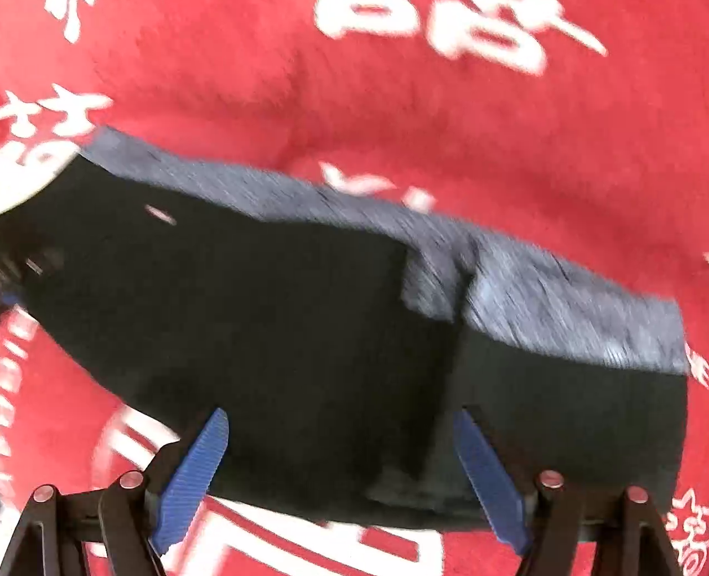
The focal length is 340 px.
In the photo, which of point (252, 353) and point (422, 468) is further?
point (252, 353)

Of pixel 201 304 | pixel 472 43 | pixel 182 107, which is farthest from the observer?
pixel 182 107

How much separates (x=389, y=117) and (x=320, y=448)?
214 millimetres

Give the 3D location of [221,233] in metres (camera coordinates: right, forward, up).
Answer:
(-0.092, 0.225, 0.039)

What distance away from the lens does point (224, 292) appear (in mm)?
208

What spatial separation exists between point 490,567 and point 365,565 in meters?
0.079

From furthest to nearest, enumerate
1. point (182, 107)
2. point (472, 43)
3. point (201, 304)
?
point (182, 107), point (201, 304), point (472, 43)

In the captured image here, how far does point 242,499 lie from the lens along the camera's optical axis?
154mm

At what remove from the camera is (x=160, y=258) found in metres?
0.216

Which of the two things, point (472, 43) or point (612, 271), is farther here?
point (612, 271)

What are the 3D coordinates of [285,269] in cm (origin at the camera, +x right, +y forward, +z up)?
(-4.3, 21.1, 1.2)

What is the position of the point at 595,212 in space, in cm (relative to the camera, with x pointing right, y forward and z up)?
(17.7, 20.2, 5.9)

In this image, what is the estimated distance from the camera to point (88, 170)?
0.818 feet

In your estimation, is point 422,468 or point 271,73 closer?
point 422,468

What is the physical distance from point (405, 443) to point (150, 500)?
5.03 inches

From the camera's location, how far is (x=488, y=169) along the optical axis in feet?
0.728

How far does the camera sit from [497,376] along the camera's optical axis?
167 millimetres

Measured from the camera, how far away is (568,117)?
153mm

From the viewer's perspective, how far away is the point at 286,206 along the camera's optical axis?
22.7 cm

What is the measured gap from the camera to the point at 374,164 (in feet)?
0.848

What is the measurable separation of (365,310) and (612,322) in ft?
0.517

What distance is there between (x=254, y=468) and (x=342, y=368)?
0.242 ft

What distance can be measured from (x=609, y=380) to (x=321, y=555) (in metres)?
0.202
